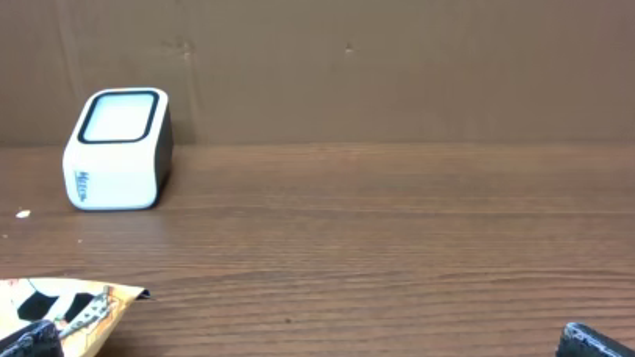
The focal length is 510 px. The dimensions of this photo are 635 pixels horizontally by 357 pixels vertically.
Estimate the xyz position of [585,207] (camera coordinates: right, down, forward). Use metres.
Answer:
(0.258, 0.028, 0.494)

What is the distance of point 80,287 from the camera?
11.41 inches

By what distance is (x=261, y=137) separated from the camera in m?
0.65

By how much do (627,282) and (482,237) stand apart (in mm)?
113

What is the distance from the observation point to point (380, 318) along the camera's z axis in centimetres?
36.4

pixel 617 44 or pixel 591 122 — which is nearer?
pixel 617 44

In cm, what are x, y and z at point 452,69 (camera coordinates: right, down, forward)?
(16.0, -12.9, 60.3)

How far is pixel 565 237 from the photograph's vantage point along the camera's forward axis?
1.480 feet

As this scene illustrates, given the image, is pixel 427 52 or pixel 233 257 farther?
pixel 427 52

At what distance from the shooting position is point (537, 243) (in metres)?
0.44

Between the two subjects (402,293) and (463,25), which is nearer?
(402,293)

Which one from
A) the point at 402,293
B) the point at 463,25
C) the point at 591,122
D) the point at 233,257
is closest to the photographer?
the point at 402,293

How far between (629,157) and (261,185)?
0.42 metres

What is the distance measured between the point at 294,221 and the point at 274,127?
196mm

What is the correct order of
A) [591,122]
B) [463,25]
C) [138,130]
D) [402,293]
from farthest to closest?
[591,122], [463,25], [138,130], [402,293]

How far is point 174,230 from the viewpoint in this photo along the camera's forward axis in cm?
47.0

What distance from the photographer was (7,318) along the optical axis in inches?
11.49

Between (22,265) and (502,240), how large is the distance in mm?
413

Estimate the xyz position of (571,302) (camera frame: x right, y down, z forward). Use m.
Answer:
(0.185, 0.090, 0.375)

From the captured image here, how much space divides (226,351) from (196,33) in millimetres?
390

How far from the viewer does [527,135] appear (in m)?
0.64

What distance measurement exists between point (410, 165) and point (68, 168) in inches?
14.24

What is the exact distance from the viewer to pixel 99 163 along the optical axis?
1.570 feet
